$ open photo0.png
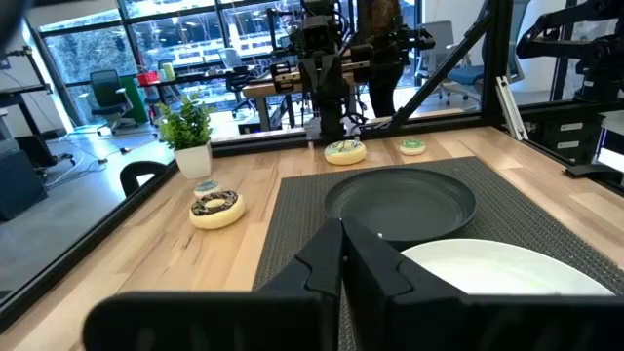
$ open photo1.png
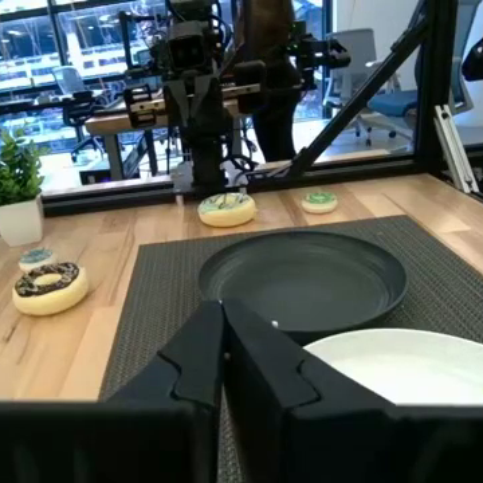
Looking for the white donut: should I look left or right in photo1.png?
left
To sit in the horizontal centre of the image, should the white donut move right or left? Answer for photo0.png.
right
